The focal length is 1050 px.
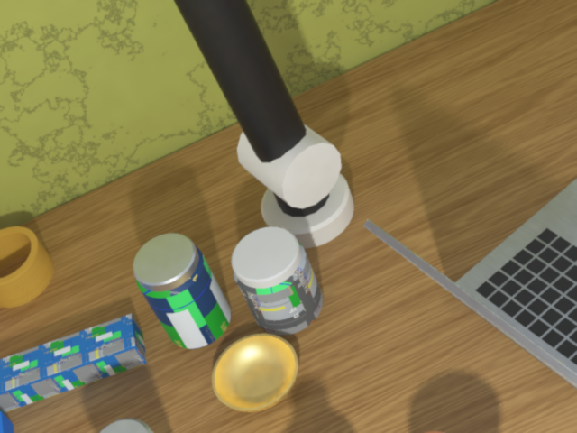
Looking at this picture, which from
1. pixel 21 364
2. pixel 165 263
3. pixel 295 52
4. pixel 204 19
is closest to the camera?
pixel 204 19

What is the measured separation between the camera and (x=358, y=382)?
43.87 inches

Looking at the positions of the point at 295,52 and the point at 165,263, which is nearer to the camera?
the point at 165,263

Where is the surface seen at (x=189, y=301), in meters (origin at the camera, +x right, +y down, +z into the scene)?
(-0.107, 0.092, 1.138)

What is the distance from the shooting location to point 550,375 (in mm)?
1059

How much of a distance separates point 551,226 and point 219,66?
1.337 feet

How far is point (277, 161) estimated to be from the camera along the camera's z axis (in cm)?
116.9

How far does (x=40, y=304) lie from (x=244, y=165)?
32.2cm

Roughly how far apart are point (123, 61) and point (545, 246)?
1.852 feet

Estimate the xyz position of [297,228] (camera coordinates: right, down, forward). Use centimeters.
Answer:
(1.0, 1.4, 123.4)

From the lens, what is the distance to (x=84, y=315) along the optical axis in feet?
4.21

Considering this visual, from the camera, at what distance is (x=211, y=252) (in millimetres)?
1295

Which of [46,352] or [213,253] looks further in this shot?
[213,253]

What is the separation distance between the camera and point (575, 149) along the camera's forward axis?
4.083 feet

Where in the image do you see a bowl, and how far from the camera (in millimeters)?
(255, 373), 1153 millimeters

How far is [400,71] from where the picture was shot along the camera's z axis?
1417 millimetres

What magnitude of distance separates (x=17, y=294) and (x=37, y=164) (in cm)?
17.9

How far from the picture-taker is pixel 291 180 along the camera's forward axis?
1.17 m
